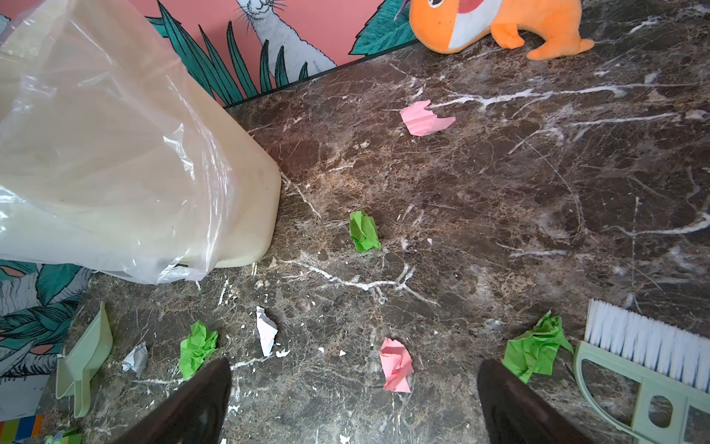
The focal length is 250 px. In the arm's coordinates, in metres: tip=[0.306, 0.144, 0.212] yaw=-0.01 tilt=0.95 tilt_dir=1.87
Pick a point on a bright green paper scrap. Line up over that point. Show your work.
Bright green paper scrap: at (531, 350)
Going straight down, the gripper lands at: (425, 356)
Gap right in the image ≈ 0.096 m
Gap up in the image ≈ 0.005 m
Image right, in the arm's axes = (cos(yaw), sin(yaw)) = (cos(-0.01), sin(-0.01)) = (1.000, -0.010)
Image up, in the arm's axes = (-sin(yaw), cos(yaw)) = (0.010, 1.000)
Move = gap right × image right + gap up × image up = 0.096 × (1.000, -0.010) + 0.005 × (0.010, 1.000) = (0.096, 0.004) m
New position = tip + move = (0.306, 0.144) + (0.096, 0.004) = (0.402, 0.148) m
Length of the move = √(0.096² + 0.004²) = 0.096 m
Already lined up (within 0.02 m)? 0.096 ≥ 0.02, so no
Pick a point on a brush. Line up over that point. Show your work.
Brush: at (644, 349)
Going straight down, the gripper lands at: (425, 356)
Gap right in the image ≈ 0.179 m
Gap up in the image ≈ 0.005 m
Image right, in the arm's axes = (cos(yaw), sin(yaw)) = (cos(-0.01), sin(-0.01)) = (1.000, -0.010)
Image up, in the arm's axes = (-sin(yaw), cos(yaw)) = (0.010, 1.000)
Move = gap right × image right + gap up × image up = 0.179 × (1.000, -0.010) + 0.005 × (0.010, 1.000) = (0.179, 0.003) m
New position = tip + move = (0.306, 0.144) + (0.179, 0.003) = (0.485, 0.147) m
Length of the move = √(0.179² + 0.003²) = 0.179 m
Already lined up (within 0.02 m)? 0.179 ≥ 0.02, so no
